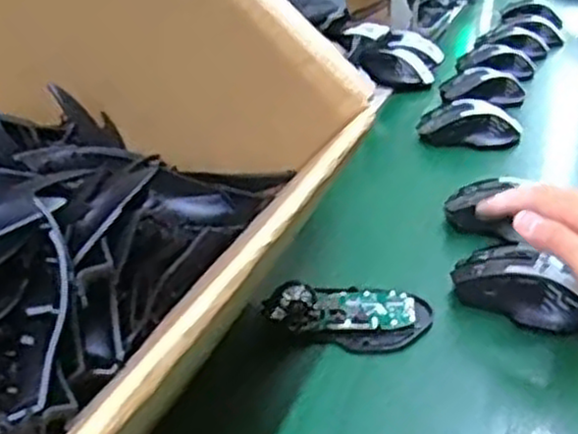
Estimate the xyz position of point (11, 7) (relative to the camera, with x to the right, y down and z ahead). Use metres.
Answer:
(-0.198, -0.153, 0.612)

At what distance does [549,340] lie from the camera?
19.63 inches

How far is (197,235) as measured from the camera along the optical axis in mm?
502

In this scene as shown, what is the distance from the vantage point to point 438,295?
56.2 cm

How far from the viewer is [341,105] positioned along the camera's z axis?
1.586 feet

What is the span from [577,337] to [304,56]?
0.267 meters

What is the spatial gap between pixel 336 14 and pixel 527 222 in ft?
1.516

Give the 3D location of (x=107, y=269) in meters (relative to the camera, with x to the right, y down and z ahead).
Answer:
(-0.085, 0.026, 0.386)

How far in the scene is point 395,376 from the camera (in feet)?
1.566

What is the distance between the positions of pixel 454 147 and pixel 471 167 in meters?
0.035

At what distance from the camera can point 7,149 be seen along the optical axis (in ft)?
1.565

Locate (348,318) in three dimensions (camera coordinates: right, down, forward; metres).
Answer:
(0.042, 0.071, 0.520)

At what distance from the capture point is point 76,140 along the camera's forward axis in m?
0.515

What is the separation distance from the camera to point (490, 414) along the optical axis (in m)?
0.443

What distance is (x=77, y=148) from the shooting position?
1.627ft
